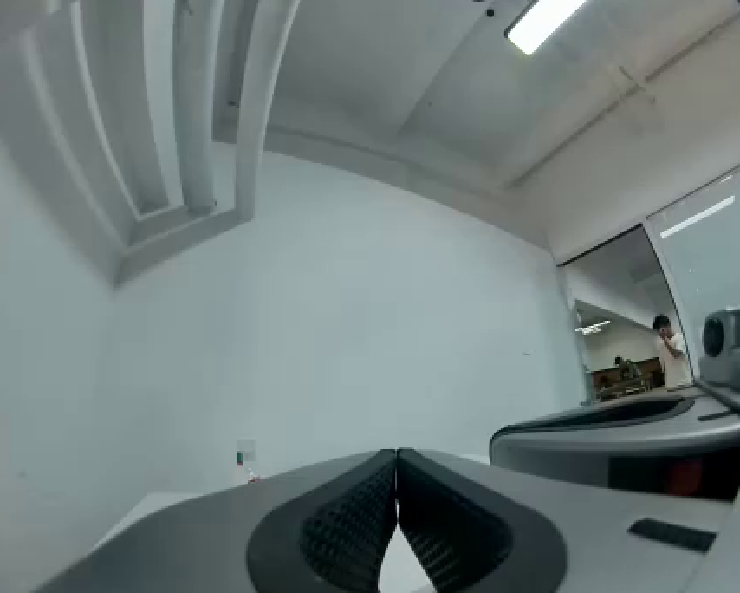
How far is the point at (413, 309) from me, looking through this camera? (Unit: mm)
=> 1414 mm
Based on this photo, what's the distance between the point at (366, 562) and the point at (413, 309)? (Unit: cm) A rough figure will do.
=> 137 cm
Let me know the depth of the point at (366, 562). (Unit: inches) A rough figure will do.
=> 3 in
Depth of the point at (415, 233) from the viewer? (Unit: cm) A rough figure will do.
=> 167 cm
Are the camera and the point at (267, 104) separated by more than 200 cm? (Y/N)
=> N
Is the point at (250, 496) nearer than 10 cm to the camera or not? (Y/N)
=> Y
